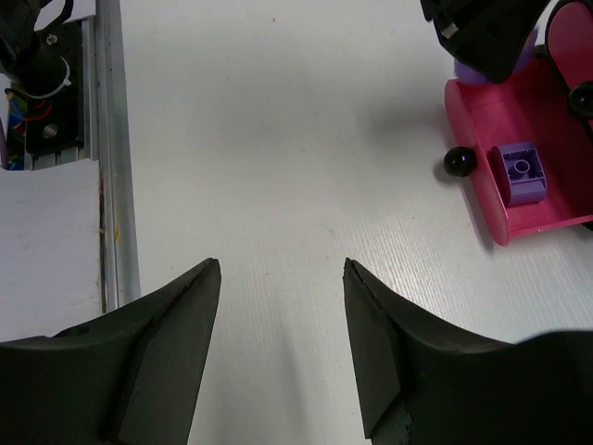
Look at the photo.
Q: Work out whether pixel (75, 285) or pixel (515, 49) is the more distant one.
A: Pixel (75, 285)
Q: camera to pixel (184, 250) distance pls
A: Around 38.5cm
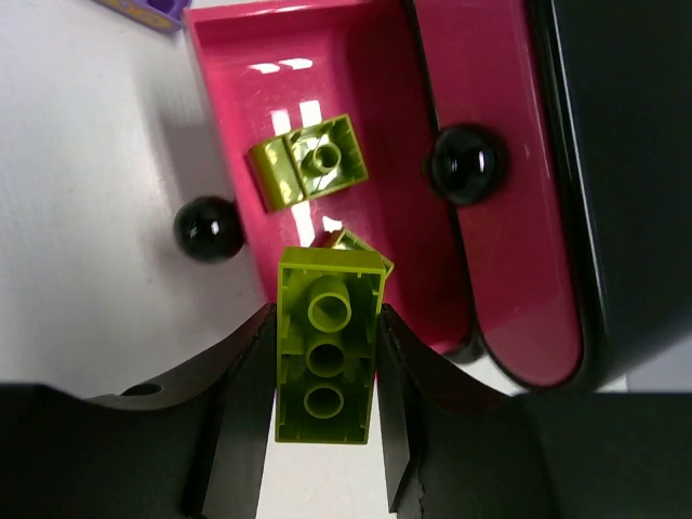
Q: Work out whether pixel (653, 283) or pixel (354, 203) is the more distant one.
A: Pixel (354, 203)
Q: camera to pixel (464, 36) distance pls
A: Around 15.2cm
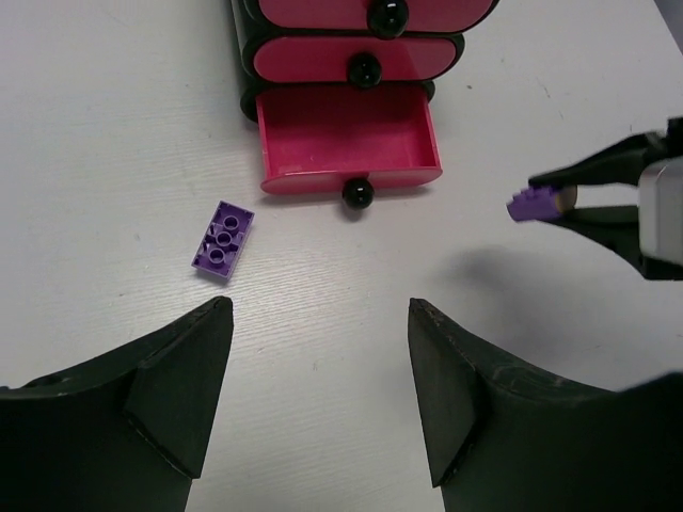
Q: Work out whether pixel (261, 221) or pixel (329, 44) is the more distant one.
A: Pixel (261, 221)
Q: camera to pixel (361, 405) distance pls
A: Around 36.4cm
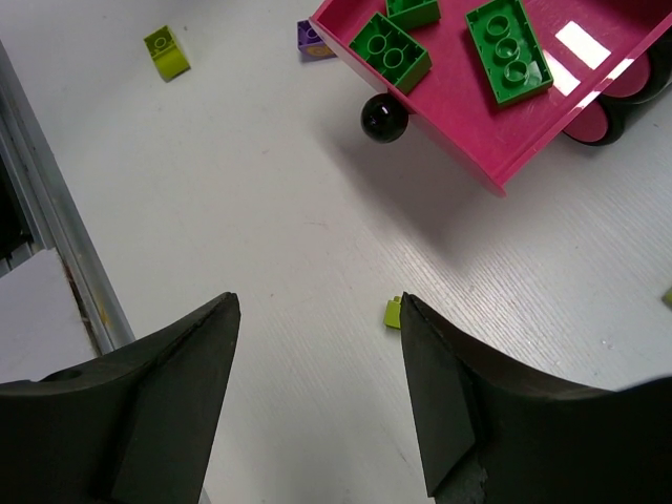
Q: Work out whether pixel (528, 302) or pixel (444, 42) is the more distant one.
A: Pixel (528, 302)
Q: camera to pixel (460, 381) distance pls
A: Around 8.2cm
